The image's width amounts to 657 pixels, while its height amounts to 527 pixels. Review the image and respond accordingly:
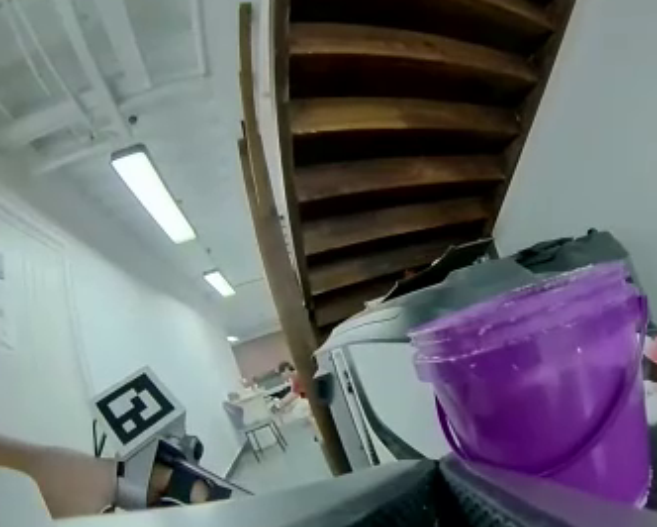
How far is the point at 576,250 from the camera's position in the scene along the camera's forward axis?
80.7 centimetres

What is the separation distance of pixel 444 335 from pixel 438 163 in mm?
1510

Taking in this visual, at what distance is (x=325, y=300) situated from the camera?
1815mm

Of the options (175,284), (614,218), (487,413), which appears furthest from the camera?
(175,284)

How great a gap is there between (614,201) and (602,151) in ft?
0.798

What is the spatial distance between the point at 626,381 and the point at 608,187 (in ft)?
4.754

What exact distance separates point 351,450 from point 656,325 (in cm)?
139.1

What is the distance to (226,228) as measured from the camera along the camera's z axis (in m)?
3.479

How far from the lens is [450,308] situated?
500mm

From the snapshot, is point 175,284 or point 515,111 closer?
point 515,111

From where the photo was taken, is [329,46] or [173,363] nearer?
[329,46]

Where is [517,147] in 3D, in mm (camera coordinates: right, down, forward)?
(994, -701, 1420)

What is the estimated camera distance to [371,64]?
1.060 m

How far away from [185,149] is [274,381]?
10.134 ft

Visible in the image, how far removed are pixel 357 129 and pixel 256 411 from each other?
3.786m

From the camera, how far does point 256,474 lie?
2.872 meters

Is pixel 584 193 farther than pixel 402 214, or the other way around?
pixel 402 214

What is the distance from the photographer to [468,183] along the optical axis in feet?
4.997

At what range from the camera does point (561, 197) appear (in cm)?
122.6

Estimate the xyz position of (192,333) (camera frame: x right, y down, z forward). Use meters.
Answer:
(-1.678, 0.792, 3.711)

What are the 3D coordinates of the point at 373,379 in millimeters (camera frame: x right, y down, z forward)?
(84, 241, 596)

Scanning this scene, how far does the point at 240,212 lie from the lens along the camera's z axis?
3.253m

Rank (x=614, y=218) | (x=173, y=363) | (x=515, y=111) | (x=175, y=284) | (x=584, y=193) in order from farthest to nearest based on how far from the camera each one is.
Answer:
1. (x=175, y=284)
2. (x=173, y=363)
3. (x=515, y=111)
4. (x=584, y=193)
5. (x=614, y=218)
